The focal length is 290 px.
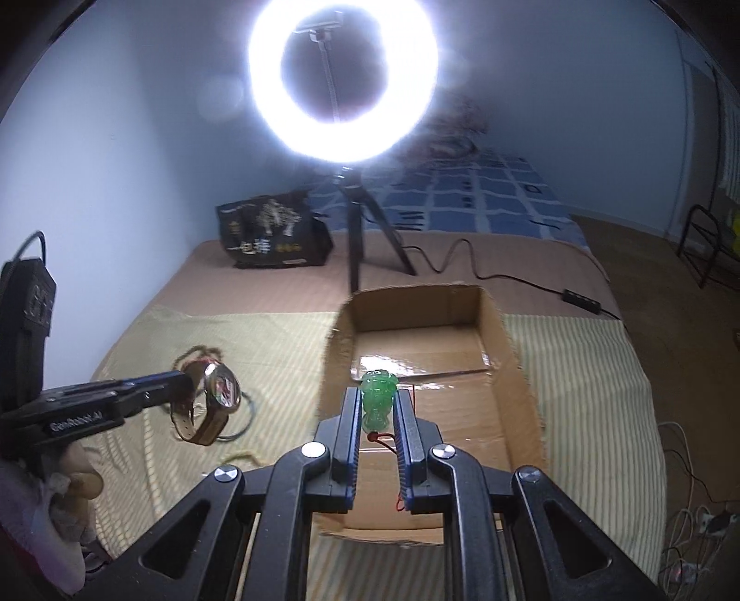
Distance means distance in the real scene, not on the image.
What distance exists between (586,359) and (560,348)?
40mm

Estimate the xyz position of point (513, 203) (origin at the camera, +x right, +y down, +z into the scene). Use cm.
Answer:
(40.8, -34.1, 69.7)

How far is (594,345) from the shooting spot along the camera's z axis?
29.3 centimetres

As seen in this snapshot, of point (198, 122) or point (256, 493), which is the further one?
point (198, 122)

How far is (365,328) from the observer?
0.368m

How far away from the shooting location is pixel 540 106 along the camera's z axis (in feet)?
3.179

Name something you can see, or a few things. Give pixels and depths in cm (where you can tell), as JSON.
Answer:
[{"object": "red cord", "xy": [373, 437]}, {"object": "striped yellow cloth", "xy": [278, 342], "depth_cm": 39.2}, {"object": "box", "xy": [514, 367], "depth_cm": 24.3}]

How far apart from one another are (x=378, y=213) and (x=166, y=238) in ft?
1.953

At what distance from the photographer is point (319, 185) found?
1039 millimetres

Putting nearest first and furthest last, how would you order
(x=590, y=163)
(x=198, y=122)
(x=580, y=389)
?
(x=580, y=389) → (x=198, y=122) → (x=590, y=163)

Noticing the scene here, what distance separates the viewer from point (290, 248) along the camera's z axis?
20.18 inches

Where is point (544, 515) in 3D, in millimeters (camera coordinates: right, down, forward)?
(40, 45, 45)

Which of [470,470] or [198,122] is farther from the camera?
[198,122]

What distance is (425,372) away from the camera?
0.313 metres

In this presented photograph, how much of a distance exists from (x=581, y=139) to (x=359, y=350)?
1.693m

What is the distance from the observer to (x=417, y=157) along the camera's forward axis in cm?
98.9

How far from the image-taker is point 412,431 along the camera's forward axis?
0.289ft

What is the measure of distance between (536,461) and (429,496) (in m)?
0.174
